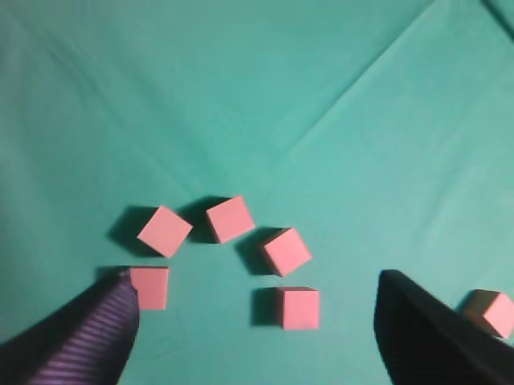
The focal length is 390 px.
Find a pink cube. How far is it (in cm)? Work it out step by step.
Pixel: (166, 230)
Opposite edges: (153, 248), (178, 215)
Apparent span = sqrt((178 - 153)**2 + (248 - 215)**2) = 41 px
Real span ~ 3.1 cm
Distance = focal length * real span / apparent span = 390 * 3.1 / 41 = 29.5 cm
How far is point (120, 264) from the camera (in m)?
0.32
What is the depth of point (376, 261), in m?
0.37
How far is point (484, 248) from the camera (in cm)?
39.7
